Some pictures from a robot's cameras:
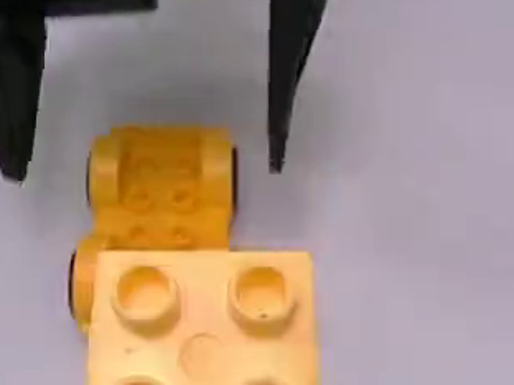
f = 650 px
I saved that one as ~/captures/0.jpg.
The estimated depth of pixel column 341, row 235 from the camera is 27 centimeters.
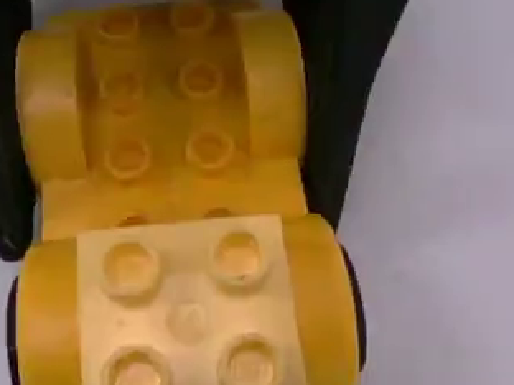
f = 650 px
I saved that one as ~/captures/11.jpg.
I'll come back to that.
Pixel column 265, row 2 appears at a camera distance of 17 centimeters.
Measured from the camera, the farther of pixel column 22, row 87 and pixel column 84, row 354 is pixel column 22, row 87.
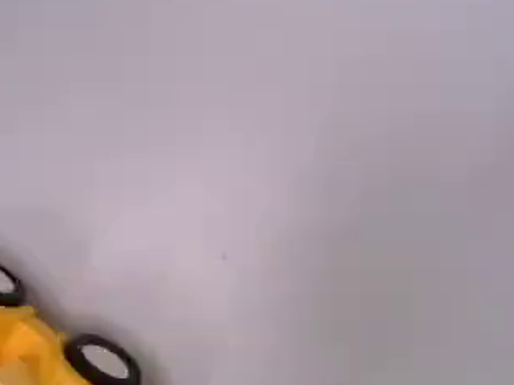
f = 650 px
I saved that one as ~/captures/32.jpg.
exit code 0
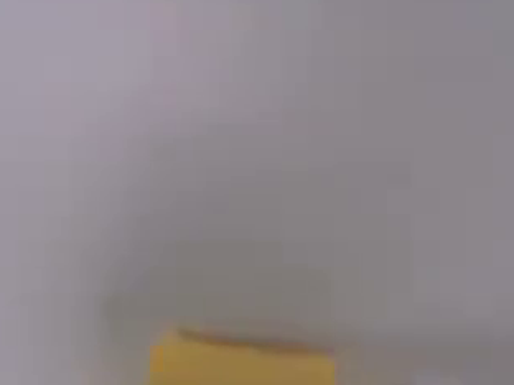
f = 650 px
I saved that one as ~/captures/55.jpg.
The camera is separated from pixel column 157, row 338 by 12 centimeters.
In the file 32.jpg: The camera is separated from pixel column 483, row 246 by 20 centimeters.
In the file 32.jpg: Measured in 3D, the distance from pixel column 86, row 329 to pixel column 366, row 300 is 10 centimeters.
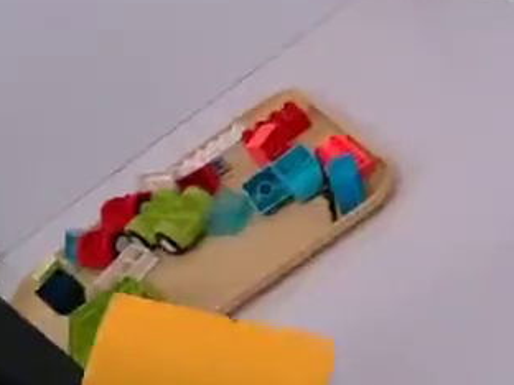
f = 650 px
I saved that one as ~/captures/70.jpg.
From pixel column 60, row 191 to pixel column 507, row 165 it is 55 centimeters.
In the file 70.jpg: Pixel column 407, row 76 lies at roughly 60 centimeters from the camera.
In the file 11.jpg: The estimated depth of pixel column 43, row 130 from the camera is 12 centimeters.
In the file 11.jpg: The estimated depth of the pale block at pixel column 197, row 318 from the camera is 10 centimeters.
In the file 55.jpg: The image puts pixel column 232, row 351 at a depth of 10 centimeters.
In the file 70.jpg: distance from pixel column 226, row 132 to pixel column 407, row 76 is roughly 20 centimeters
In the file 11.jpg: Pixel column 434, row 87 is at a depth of 16 centimeters.
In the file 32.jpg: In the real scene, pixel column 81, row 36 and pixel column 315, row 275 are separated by 11 centimeters, point to point.
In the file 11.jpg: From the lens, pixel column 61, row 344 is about 10 centimeters away.
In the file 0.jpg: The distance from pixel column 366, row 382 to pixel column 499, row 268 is 7 centimeters.
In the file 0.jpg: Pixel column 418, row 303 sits 25 centimeters from the camera.
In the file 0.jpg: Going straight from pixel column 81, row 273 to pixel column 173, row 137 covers 7 centimeters.
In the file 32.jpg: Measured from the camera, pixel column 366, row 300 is 21 centimeters away.
